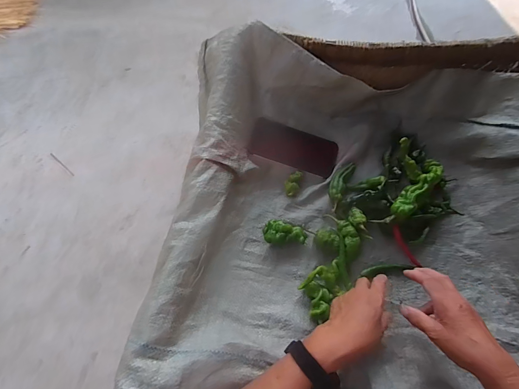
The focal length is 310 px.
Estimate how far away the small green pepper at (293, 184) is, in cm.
59.1
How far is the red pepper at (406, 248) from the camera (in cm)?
53.4
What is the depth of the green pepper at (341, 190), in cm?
58.4
